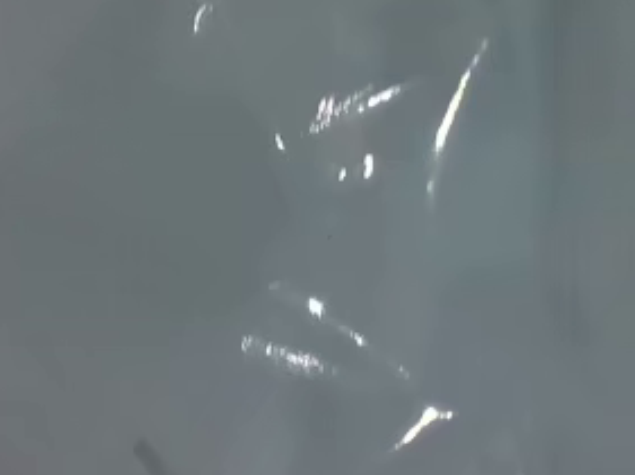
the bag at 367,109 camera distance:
25.3cm
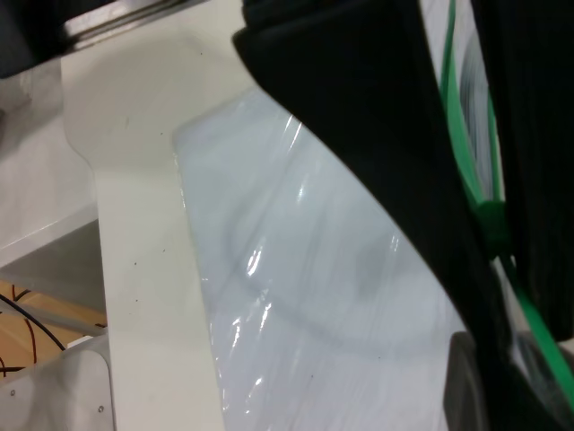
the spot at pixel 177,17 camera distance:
43.4cm
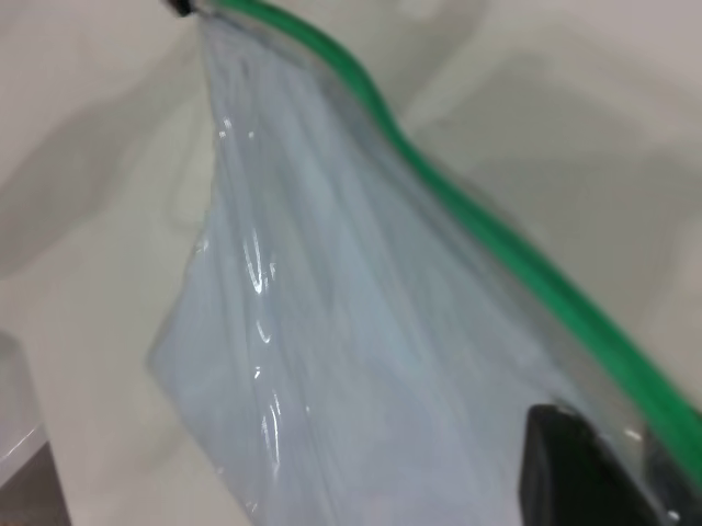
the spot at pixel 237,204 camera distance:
39.7cm
